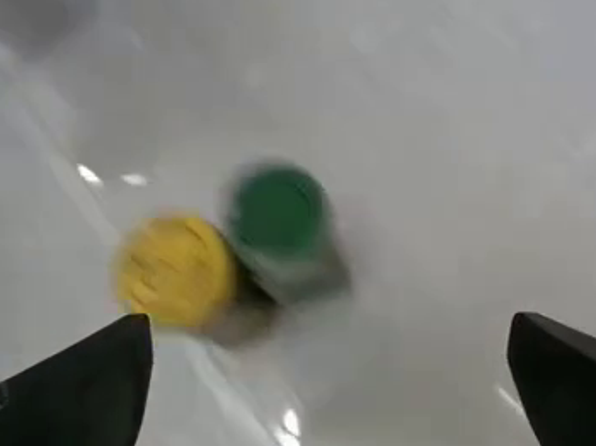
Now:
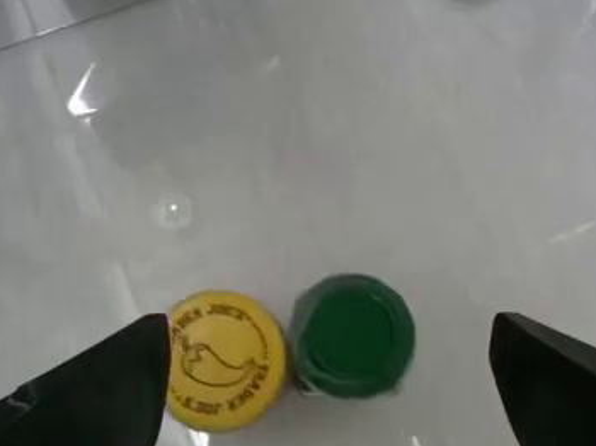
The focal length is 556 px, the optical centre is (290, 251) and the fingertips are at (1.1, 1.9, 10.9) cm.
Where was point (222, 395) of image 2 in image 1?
[180, 295]
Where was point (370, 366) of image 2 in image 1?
[290, 235]
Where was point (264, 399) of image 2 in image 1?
[212, 294]
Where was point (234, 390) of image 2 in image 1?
[189, 289]
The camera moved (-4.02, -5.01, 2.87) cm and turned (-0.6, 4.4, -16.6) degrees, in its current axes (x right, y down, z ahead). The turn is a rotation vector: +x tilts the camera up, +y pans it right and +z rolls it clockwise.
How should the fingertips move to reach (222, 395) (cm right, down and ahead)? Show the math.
Same point in image 1: (180, 295)
Lens distortion: small
With the camera's turn undone = (180, 295) rotated by (0.6, -4.4, 16.6) degrees = (128, 250)
Shift in y = 250 − 395 = -145 px
Pixels from centre = 250 − 251 = -1 px
Depth = (focal length × move down − pixels from centre × move ahead) ÷ shift = (556 × (-5.01) − (-1) × 2.87) ÷ (-145) = (-2785.56 − (-2.87)) ÷ (-145) = -2782.69 ÷ (-145) = 19.2 cm
Right of the camera = (x − centre x) × depth ÷ focal length = (222 − 290) × 19.2 ÷ 556 = -2.3 cm
Down from the camera = (y − centre y) × depth ÷ focal length = (395 − 251) × 19.2 ÷ 556 = 5.0 cm
Offset = (right, down, depth) − fingertips = (-2.3, 5.0, 19.2) − (1.1, 1.9, 10.9) = (-3.4, 3.1, 8.3) cm
Between the fingers? no
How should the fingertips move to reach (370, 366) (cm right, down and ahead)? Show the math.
Same point in image 1: (290, 235)
Lens distortion: small
With the camera's turn undone = (290, 235) rotated by (0.6, -4.4, 16.6) degrees = (253, 224)
Shift in y = 224 − 366 = -142 px
Pixels from centre = 224 − 251 = -27 px
Depth = (focal length × move down − pixels from centre × move ahead) ÷ shift = (556 × (-5.01) − (-27) × 2.87) ÷ (-142) = (-2785.56 − (-77.49)) ÷ (-142) = -2708.07 ÷ (-142) = 19.1 cm
Right of the camera = (x − centre x) × depth ÷ focal length = (370 − 290) × 19.1 ÷ 556 = 2.7 cm
Down from the camera = (y − centre y) × depth ÷ focal length = (366 − 251) × 19.1 ÷ 556 = 4.0 cm
Offset = (right, down, depth) − fingertips = (2.7, 4.0, 19.1) − (1.1, 1.9, 10.9) = (1.6, 2.1, 8.2) cm
Between the fingers? no
